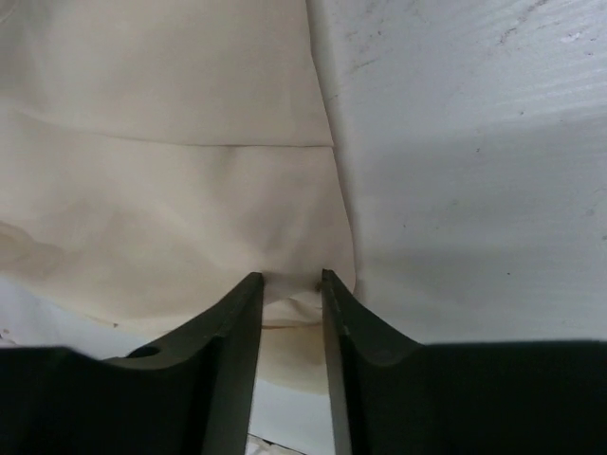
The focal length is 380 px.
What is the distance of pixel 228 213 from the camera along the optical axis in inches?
7.15

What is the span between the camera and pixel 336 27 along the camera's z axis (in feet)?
0.471

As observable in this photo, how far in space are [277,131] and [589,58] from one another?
10.9cm

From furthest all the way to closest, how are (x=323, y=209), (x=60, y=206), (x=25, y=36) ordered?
(x=60, y=206) → (x=25, y=36) → (x=323, y=209)

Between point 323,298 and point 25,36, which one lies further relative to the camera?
point 25,36

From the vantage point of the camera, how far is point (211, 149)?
0.178 m

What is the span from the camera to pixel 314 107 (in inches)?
6.11

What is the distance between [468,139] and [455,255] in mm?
45

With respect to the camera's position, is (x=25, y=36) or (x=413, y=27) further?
(x=25, y=36)

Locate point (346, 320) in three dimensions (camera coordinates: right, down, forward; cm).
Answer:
(1.0, 2.2, 9.3)

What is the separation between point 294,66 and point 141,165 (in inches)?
4.08

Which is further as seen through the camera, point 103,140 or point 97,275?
point 97,275

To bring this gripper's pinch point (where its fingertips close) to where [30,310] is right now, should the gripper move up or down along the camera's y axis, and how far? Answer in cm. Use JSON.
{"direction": "down", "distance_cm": 8.5}

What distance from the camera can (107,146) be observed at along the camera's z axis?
21.2 centimetres

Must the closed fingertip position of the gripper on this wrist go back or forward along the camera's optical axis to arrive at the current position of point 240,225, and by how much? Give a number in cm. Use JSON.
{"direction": "forward", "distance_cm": 3.1}

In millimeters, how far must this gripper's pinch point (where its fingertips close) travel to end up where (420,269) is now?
55

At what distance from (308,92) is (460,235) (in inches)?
3.28

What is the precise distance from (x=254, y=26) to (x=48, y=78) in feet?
0.467

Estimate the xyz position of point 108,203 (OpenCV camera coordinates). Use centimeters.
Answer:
(-12.2, -1.7, 23.1)

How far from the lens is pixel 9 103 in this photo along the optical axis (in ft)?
0.788

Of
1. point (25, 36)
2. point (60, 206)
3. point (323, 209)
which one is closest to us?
point (323, 209)

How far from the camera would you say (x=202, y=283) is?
0.705 feet

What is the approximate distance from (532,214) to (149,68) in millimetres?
176

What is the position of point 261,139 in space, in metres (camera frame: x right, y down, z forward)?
(-0.019, -0.040, 0.165)

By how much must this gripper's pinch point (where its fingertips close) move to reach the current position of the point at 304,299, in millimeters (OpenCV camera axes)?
(5, 13, 24)

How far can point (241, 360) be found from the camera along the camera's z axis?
0.096 meters

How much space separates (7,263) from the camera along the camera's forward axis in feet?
0.925
